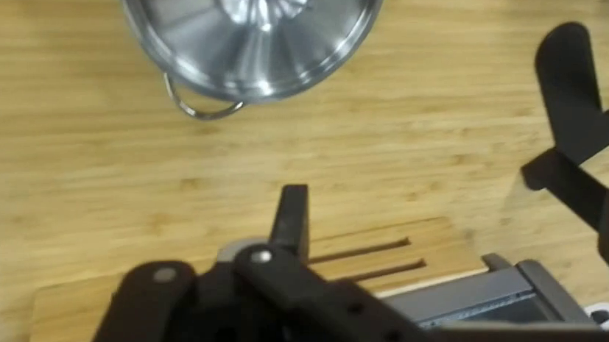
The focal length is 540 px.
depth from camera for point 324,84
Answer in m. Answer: 0.353 m.
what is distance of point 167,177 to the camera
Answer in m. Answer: 0.359 m.
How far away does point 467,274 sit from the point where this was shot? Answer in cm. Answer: 38.6 cm.
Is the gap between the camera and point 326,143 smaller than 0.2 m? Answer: No.
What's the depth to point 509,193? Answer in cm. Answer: 47.0 cm.
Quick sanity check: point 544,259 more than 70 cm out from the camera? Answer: No.
